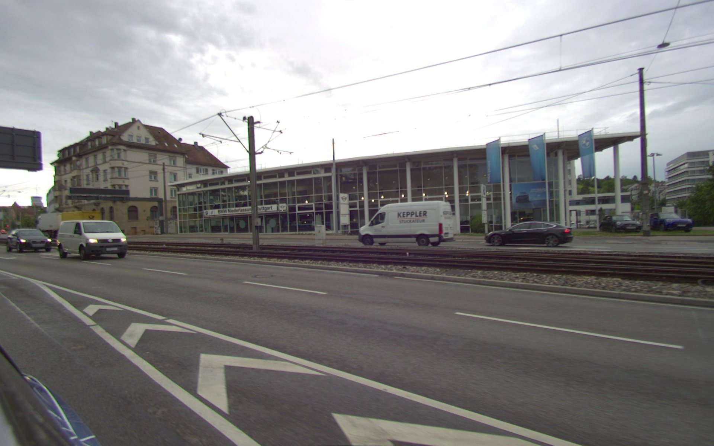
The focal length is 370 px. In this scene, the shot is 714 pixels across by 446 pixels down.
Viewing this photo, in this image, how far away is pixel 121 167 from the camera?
68.0 m

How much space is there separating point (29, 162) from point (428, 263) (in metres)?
28.1

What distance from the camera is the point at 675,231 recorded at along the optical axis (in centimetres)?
2591

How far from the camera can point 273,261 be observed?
48.7 feet

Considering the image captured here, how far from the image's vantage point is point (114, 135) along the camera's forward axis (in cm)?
7079

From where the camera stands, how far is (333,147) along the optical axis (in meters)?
42.2

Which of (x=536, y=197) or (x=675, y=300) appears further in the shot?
(x=536, y=197)

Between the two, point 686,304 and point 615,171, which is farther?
point 615,171

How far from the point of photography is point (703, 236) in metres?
23.4

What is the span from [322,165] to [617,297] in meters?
39.2

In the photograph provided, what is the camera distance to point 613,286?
8156mm

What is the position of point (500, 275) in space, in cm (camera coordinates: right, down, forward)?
(397, 139, 991)

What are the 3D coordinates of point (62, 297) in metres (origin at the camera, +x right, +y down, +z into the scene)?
(-6.16, 1.58, 7.91)

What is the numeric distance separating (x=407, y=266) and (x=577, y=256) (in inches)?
242

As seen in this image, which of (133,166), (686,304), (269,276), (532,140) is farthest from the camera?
(133,166)

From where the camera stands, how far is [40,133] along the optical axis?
1044 inches

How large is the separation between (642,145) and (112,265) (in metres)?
32.0

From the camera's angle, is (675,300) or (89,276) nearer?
(675,300)

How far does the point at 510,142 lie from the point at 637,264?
95.6 feet

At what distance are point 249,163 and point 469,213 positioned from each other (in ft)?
41.9

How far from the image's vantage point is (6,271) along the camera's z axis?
1326cm

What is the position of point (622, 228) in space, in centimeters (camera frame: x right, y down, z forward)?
(2018, 46, 2760)

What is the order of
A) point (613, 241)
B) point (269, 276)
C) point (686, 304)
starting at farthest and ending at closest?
point (613, 241)
point (269, 276)
point (686, 304)
